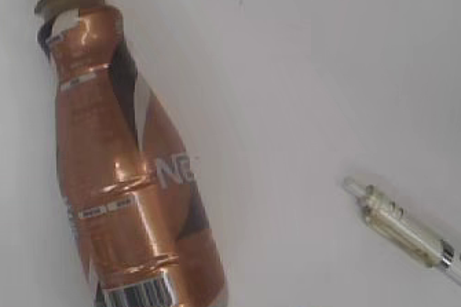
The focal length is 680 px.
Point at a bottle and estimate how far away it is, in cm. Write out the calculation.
Location: (136, 214)
Opposite edges: (57, 159), (172, 123)
Apparent size = sqrt((172 - 57)**2 + (159 - 123)**2) = 121 px
Real size ~ 5.0 cm
Depth = focal length * real size / apparent size = 680 * 5.0 / 121 = 28.1 cm
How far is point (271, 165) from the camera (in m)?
0.326
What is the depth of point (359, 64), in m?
0.330
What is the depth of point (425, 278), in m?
0.332
